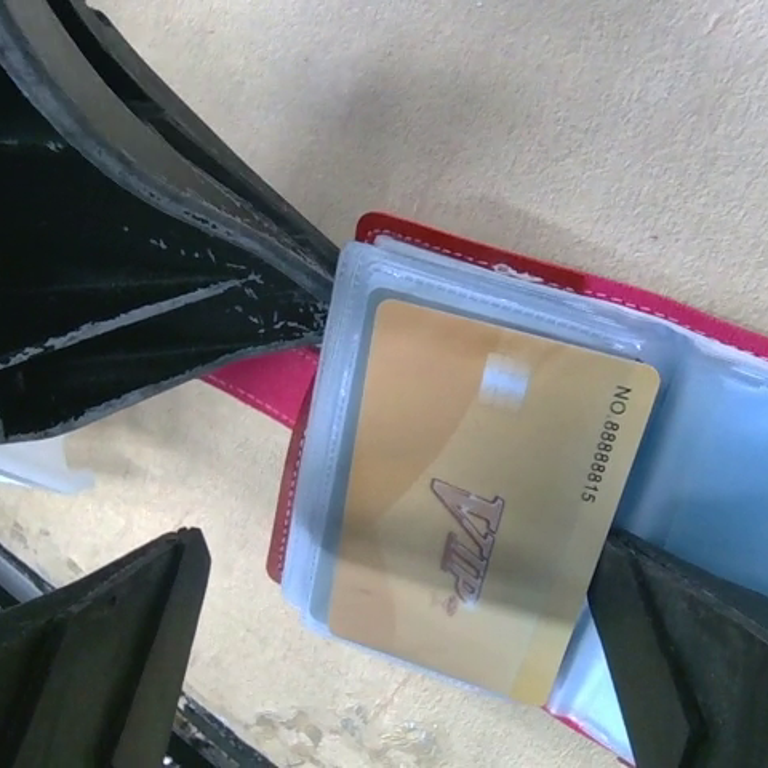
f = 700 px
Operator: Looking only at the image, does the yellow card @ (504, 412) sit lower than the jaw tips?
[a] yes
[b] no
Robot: [b] no
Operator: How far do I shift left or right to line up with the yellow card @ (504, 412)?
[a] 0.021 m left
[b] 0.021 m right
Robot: [b] 0.021 m right
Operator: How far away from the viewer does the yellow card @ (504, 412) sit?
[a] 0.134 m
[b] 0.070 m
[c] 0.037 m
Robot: [a] 0.134 m
